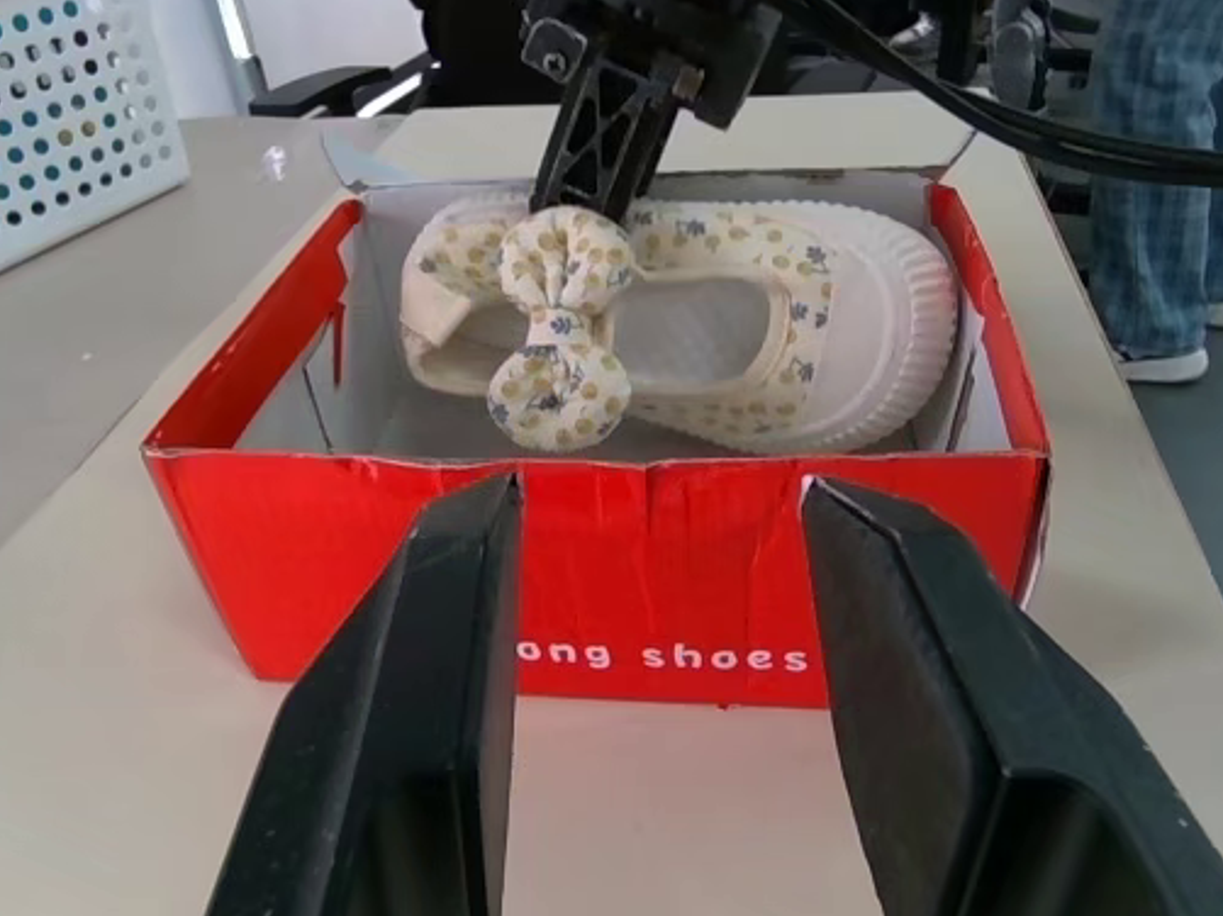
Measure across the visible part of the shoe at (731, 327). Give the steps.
Real size ≈ 15.4 cm
Edge pixels: (402, 320), (952, 333)
Size in pixels = √((952 − 402)² + (333 − 320)²) = 550 px
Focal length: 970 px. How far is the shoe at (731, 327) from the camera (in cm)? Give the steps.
Depth = focal length × real size / size in pixels = 970 × 15.4 / 550 = 27.2 cm
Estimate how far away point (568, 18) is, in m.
0.232
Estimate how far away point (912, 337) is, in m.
0.259
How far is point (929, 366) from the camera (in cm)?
26.3
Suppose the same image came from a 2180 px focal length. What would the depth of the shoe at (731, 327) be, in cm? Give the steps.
Depth = focal length × real size / size in pixels = 2180 × 15.4 / 550 = 61.0 cm
